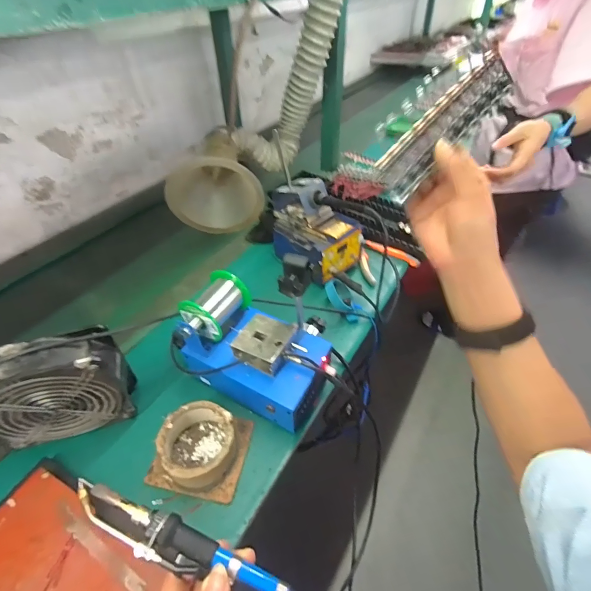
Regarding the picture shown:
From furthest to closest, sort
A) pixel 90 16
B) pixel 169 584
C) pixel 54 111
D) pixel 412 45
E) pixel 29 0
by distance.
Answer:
pixel 412 45 > pixel 54 111 > pixel 90 16 > pixel 29 0 > pixel 169 584

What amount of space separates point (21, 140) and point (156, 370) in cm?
58.9

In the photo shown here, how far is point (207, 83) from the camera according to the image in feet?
3.219

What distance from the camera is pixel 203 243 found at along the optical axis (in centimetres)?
73.8

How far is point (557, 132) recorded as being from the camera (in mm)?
556

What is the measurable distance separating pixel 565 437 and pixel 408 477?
22.13 inches

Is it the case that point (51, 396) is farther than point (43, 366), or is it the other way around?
point (51, 396)

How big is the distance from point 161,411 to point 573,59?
999 millimetres

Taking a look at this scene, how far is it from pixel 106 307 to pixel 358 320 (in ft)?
1.612

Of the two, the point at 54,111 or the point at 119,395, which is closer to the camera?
the point at 119,395

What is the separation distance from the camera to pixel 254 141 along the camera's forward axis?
0.781m

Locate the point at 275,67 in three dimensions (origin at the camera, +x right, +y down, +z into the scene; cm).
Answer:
(-7.7, -85.2, 122.2)

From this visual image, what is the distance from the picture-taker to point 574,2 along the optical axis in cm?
65.5

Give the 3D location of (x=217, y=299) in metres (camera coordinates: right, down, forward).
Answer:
(-0.106, 0.003, 0.469)

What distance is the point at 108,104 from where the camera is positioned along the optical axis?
2.672 feet

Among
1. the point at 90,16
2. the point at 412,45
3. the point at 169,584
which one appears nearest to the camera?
the point at 169,584

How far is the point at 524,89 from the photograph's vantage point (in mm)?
787

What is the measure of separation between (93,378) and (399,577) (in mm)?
761

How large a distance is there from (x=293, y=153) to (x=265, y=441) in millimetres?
667

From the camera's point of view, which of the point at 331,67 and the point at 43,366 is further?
the point at 331,67

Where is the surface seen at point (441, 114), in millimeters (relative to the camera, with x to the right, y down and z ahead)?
(131, -165, 302)

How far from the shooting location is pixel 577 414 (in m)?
0.338

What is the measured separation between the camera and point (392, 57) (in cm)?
186.8
